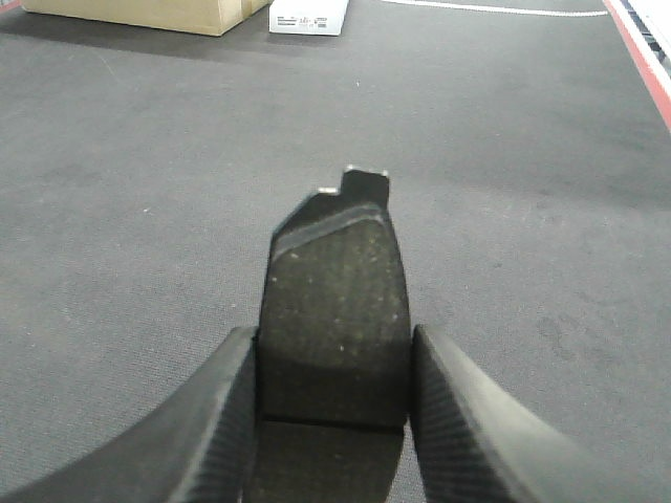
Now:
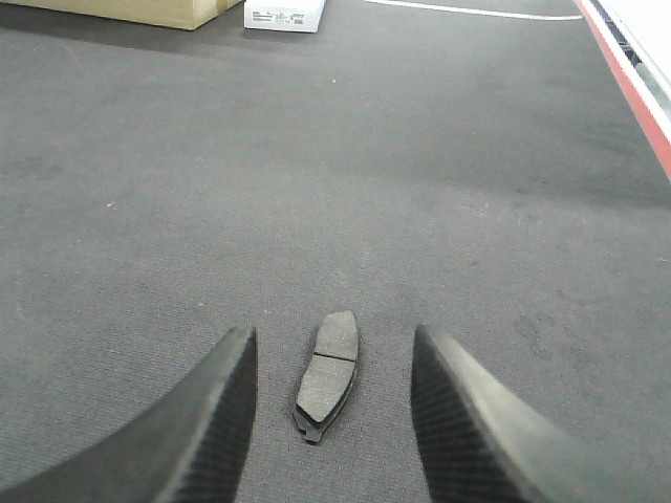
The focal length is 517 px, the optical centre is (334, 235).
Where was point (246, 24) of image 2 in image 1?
[271, 29]
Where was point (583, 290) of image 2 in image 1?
[606, 292]
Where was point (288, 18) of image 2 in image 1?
[312, 22]
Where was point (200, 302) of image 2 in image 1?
[233, 303]
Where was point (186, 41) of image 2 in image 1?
[213, 47]
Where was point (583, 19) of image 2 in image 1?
[608, 14]
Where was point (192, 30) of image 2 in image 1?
[218, 36]
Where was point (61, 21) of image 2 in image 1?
[93, 30]
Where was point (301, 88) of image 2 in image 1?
[325, 92]
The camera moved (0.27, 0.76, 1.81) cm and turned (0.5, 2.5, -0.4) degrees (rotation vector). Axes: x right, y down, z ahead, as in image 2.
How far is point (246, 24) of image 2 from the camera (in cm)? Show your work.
Same point in image 1: (271, 29)
Lens distortion: small
Corrected for the turn = (271, 29) rotated by (-0.5, -2.5, 0.4) degrees = (250, 32)
Shift in y = 32 - 24 = 8 px, too small to triangulate
Estimated depth ~ 100.1 cm
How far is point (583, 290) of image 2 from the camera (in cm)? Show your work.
Same point in image 1: (606, 292)
Lens distortion: small
Corrected for the turn = (606, 292) rotated by (-0.5, -2.5, 0.4) degrees = (578, 297)
Shift in y = 297 - 290 = 7 px, too small to triangulate
Estimated depth ~ 47.8 cm
